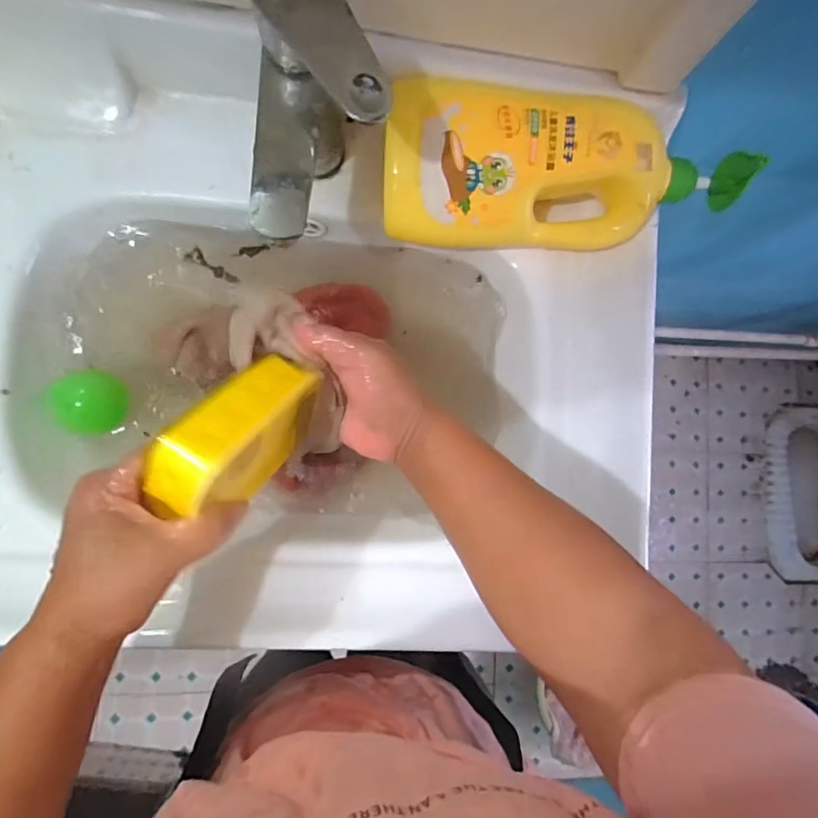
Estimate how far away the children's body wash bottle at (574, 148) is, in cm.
39.4
